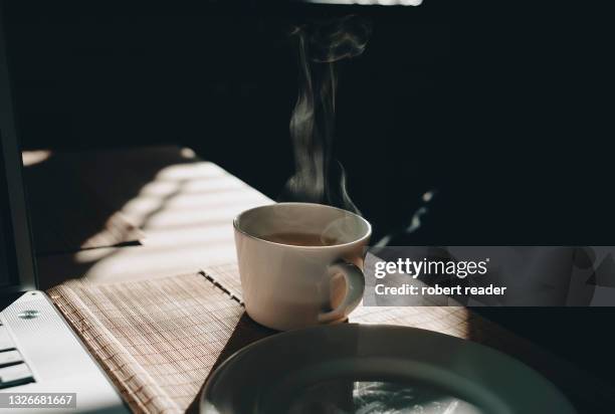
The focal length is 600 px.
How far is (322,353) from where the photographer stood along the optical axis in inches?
15.4

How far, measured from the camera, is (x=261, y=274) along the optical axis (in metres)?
0.44

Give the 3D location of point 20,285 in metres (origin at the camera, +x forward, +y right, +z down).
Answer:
(0.48, -0.23, 0.06)

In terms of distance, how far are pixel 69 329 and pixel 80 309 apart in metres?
0.05

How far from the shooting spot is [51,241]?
0.64m

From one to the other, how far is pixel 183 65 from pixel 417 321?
2.36 m

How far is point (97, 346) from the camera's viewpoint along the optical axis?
42 cm

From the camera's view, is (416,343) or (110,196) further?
(110,196)

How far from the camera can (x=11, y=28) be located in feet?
7.30

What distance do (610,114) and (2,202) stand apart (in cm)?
142

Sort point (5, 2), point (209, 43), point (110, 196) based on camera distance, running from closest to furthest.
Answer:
point (110, 196) → point (5, 2) → point (209, 43)

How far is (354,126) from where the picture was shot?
111 inches

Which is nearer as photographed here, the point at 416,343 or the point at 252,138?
the point at 416,343

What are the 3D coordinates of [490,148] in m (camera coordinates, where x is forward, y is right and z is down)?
(2.16, 0.66, -0.21)

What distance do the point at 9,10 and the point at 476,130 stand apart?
1885 millimetres

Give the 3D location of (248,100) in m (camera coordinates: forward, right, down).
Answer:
(2.78, -0.27, -0.49)

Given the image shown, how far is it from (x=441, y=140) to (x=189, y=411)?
2533 mm

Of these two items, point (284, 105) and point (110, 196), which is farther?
point (284, 105)

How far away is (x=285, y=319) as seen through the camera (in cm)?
44

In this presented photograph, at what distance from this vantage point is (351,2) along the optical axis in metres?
2.24

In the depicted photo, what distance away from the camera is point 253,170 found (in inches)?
105

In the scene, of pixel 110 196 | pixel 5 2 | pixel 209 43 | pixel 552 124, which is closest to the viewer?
pixel 110 196

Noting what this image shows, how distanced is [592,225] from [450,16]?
5.67ft
